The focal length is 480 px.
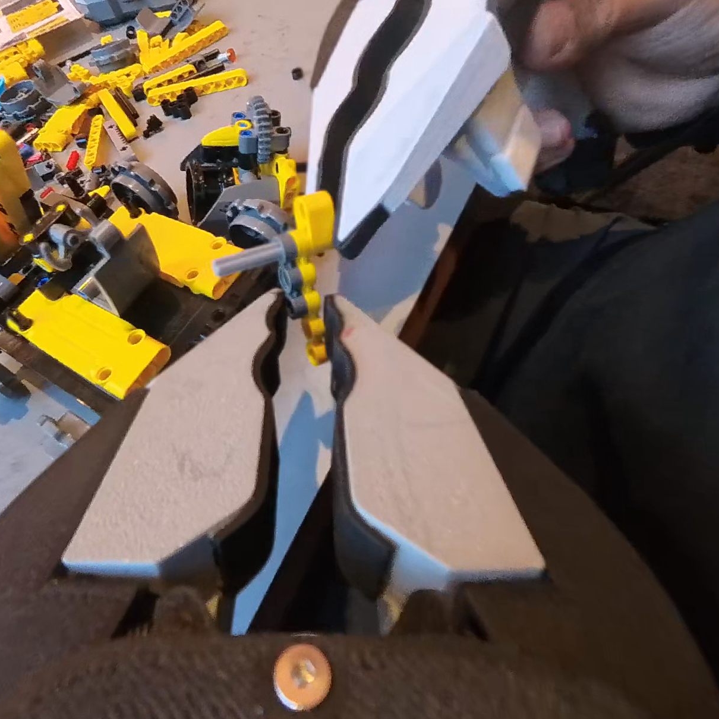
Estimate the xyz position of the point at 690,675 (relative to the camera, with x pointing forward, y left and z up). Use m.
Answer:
(0.059, -0.036, -0.035)

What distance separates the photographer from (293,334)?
204mm

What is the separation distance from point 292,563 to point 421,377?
0.10m

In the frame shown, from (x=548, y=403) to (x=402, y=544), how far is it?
0.11 metres

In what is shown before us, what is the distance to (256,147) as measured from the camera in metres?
0.21

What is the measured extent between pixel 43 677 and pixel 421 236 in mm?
206

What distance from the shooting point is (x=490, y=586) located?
0.216 ft

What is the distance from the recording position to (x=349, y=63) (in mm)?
149

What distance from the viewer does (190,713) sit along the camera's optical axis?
4.7cm

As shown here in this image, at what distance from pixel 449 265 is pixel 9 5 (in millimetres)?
574

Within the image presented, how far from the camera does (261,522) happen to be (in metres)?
0.07

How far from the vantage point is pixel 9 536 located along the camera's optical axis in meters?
0.06

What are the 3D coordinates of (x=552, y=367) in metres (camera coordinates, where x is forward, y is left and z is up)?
(0.171, -0.064, -0.002)

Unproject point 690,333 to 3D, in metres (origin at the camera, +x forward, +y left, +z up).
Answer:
(0.124, -0.078, 0.007)

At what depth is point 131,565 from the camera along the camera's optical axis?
0.204ft

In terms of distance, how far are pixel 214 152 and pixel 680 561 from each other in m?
0.22

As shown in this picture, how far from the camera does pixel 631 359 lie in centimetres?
13.5
